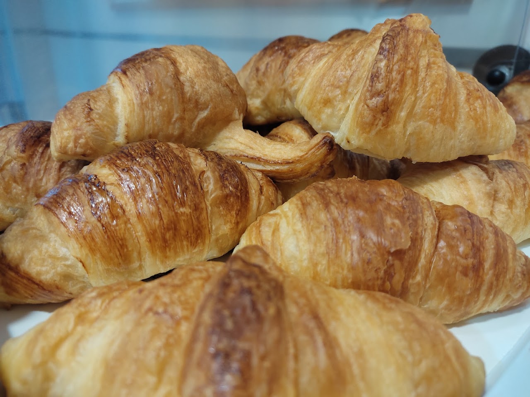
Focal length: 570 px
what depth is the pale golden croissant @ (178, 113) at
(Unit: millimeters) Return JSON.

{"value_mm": 279}

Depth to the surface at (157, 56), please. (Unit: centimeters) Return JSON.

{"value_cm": 28.2}

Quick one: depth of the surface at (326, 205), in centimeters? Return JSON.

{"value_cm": 23.4}

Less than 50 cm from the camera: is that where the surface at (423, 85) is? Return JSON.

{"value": true}

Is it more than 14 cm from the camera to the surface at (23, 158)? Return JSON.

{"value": true}

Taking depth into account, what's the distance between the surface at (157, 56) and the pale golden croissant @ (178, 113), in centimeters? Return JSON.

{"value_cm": 3.1}

